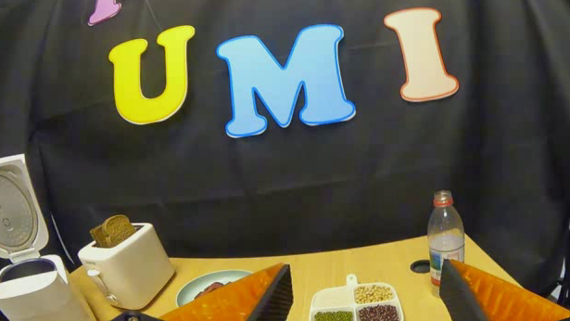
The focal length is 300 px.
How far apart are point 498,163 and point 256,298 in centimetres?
77.7

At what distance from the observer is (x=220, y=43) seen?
79.5cm

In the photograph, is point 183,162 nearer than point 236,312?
No

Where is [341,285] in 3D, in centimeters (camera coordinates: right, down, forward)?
(10.0, 29.0, 55.5)

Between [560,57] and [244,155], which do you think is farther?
[244,155]

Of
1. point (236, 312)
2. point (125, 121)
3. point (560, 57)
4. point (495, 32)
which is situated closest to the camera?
point (236, 312)

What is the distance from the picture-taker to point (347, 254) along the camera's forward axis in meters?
0.681

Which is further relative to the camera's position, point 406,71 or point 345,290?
point 406,71

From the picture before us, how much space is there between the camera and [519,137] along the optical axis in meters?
0.590

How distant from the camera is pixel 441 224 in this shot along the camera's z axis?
1.315 feet

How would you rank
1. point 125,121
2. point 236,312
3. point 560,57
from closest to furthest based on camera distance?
1. point 236,312
2. point 560,57
3. point 125,121

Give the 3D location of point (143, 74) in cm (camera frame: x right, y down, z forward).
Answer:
(-47.0, -28.7, 83.9)

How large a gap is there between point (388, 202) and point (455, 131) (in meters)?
0.284

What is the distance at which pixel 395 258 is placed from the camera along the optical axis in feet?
1.975

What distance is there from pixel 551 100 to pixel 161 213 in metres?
1.170

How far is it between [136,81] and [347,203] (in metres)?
0.766

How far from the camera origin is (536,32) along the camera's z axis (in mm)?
513

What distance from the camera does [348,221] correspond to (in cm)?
77.8

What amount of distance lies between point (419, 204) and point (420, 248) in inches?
6.32

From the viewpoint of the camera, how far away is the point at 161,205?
0.887m

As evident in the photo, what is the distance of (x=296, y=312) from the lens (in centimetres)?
49.9

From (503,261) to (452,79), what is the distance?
1.987ft

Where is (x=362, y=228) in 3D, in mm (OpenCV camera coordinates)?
(203, 213, 772)
